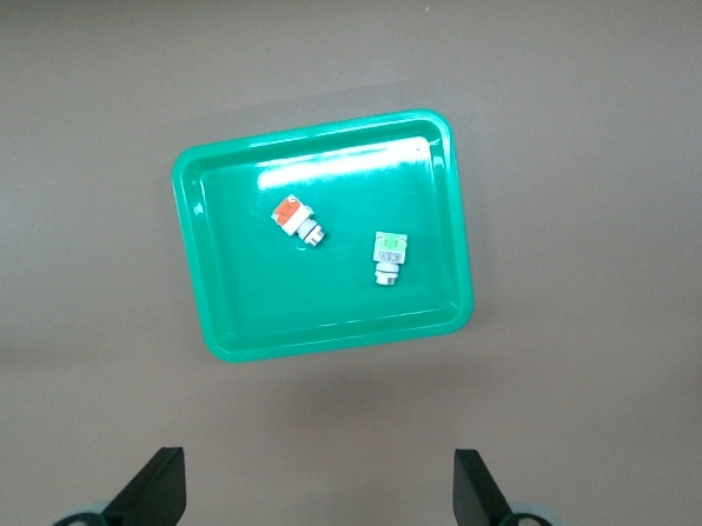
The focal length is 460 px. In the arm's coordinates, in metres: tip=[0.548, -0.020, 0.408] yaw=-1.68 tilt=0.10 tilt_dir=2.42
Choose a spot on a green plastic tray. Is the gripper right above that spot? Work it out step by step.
Green plastic tray: at (273, 294)
Going straight down, the gripper lands at: (359, 282)
Gap right in the image ~ -0.108 m
Gap up in the image ~ -0.014 m
Image right, in the arm's axes = (cos(yaw), sin(yaw)) = (cos(-1.68), sin(-1.68)) = (-0.109, -0.994)
Image up, in the arm's axes = (-sin(yaw), cos(yaw)) = (0.994, -0.109)
Move = gap right * image right + gap up * image up = -0.108 * (-0.109, -0.994) + (-0.014) * (0.994, -0.109) = (-0.002, 0.109) m
Target = tip + move = (0.548, -0.020) + (-0.002, 0.109) = (0.546, 0.089) m
Distance to move = sqrt((-0.002)**2 + 0.109**2) = 0.109 m
Lined up (within 0.02 m)? 0.109 >= 0.02, so no
